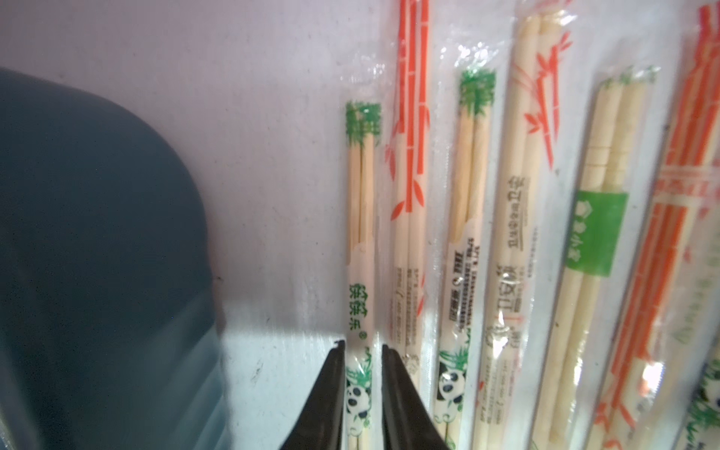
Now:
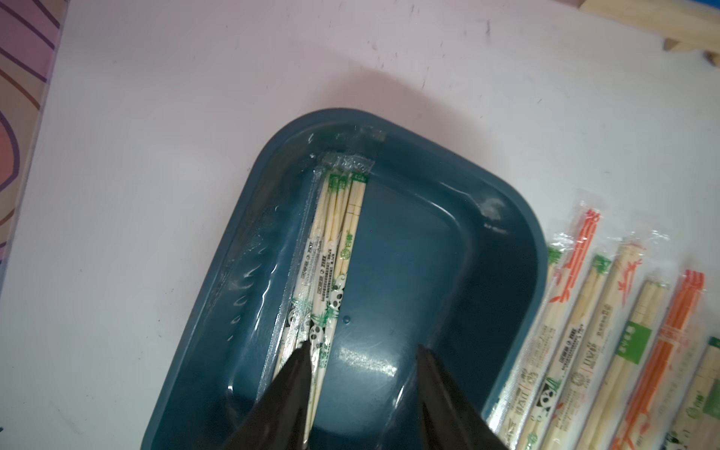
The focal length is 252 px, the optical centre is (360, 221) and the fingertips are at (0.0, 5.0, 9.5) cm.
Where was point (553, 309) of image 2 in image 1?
[402, 232]
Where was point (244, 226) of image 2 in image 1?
out of view
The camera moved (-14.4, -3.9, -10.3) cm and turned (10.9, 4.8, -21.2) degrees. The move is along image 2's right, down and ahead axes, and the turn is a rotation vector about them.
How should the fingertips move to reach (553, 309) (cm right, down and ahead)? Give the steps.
Same point in image 1: (402, 232)
Lens distortion: small
Without the rotation = (402, 232) rotated by (-10.9, -4.8, 21.2) degrees = (366, 291)
Disparity in x = 366 - 553 = -187 px
Pixels from centre = 366 - 360 = 6 px
Depth = (focal length * move right - pixels from centre * move ahead) / disparity = (252 * (-14.4) - 6 * (-10.3)) / (-187) = (-3628.8 - (-61.8)) / (-187) = -3567 / (-187) = 19.1 cm
Right of the camera ~ 14.7 cm
Down from the camera ~ 6.3 cm
From the fingertips = (right, down, depth) - fingertips = (14.7, 6.3, 19.1) - (0.0, 5.0, 9.5) = (14.7, 1.3, 9.6) cm
Would the fingertips close on that exact spot? no
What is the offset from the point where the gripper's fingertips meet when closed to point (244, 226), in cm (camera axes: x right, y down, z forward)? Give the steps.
Same point in image 1: out of view, so can't triangulate
Depth ~ 13.9 cm
Right of the camera = (x - centre x) * depth / focal length = (244 - 360) * 13.9 / 252 = -6.4 cm
Down from the camera = (y - centre y) * depth / focal length = (226 - 221) * 13.9 / 252 = 0.3 cm
From the fingertips = (right, down, depth) - fingertips = (-6.4, 0.3, 13.9) - (0.0, 5.0, 9.5) = (-6.4, -4.7, 4.4) cm
Would the fingertips close on that exact spot? no
